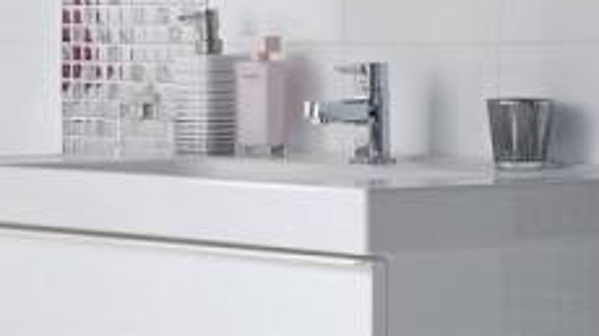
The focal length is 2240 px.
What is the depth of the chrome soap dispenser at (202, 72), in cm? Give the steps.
Endpoints: (205, 6), (205, 156)
Actual size: about 20.1 cm
Apparent size = 156 - 6 = 150 px
Depth = focal length * actual size / apparent size = 2240 * 20.1 / 150 = 300.2 cm
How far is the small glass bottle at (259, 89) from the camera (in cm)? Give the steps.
Endpoints: (263, 37), (265, 156)
Actual size: about 15.8 cm
Apparent size = sqrt((265 - 263)^2 + (156 - 37)^2) = 119 px
Depth = focal length * actual size / apparent size = 2240 * 15.8 / 119 = 297.4 cm
